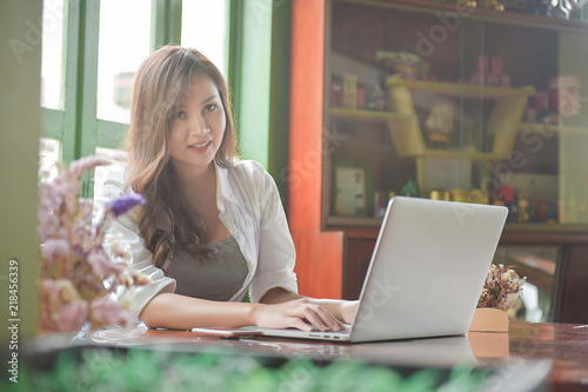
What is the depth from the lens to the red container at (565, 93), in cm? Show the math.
Opposite edges: (565, 74), (565, 117)
True span across the line of sight ~ 22.3 cm
Apparent span = 117 - 74 = 43 px
Focal length ~ 690 px
Depth = focal length * true span / apparent span = 690 * 22.3 / 43 = 357.8 cm
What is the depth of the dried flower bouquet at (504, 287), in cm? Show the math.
Opposite edges: (510, 266), (496, 309)
True span across the line of sight ~ 10.4 cm
Apparent span = sqrt((510 - 496)**2 + (309 - 266)**2) = 45 px
Depth = focal length * true span / apparent span = 690 * 10.4 / 45 = 159.5 cm
